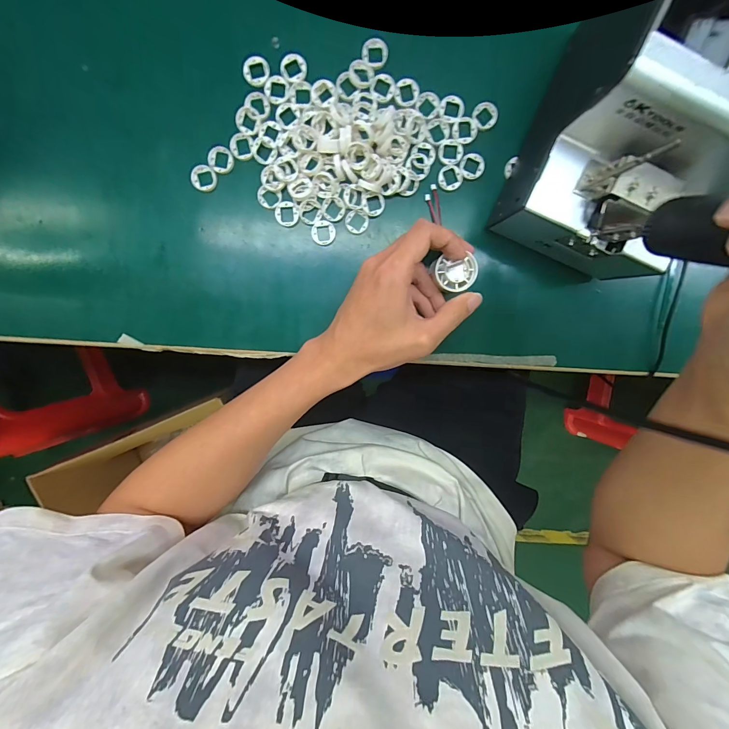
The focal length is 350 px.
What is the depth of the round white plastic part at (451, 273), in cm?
31.1
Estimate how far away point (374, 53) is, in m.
0.312
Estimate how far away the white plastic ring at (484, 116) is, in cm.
32.5
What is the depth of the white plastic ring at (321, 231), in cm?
33.5
